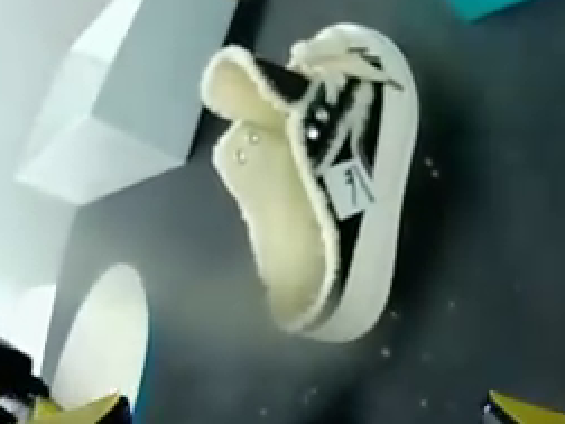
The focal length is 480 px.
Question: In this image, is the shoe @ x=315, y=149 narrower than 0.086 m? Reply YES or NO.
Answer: NO

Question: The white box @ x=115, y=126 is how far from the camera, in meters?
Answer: approx. 0.508 m

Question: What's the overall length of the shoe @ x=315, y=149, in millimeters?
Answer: approx. 214 mm

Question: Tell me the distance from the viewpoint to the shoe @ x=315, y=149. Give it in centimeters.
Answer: approx. 28.9 cm

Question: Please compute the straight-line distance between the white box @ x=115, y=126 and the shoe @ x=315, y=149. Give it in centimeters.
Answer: approx. 32.5 cm

